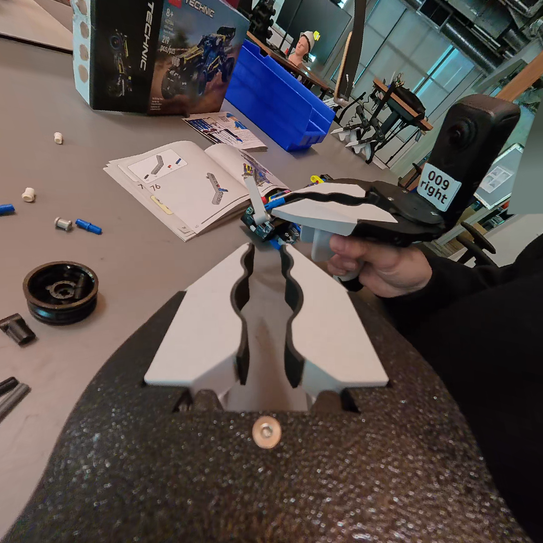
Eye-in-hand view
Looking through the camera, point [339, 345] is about 7 centimetres away.
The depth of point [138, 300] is 16 centimetres.
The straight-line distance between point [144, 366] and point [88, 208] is 18 centimetres.
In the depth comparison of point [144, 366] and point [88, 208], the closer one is point [144, 366].
